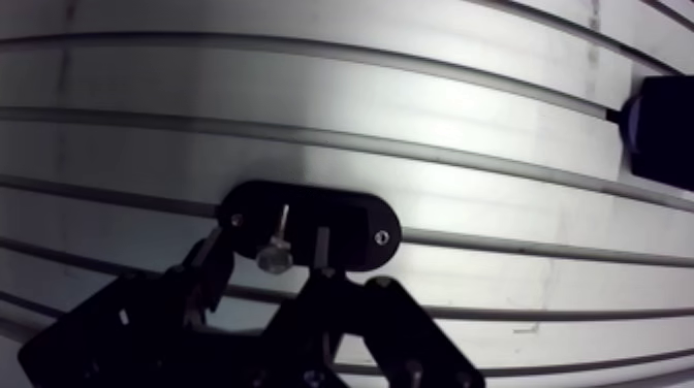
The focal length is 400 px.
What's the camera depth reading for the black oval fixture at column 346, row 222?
Approx. 218 millimeters

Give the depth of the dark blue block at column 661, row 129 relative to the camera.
Approx. 197 millimeters

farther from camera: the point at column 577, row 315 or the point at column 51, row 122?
The point at column 577, row 315

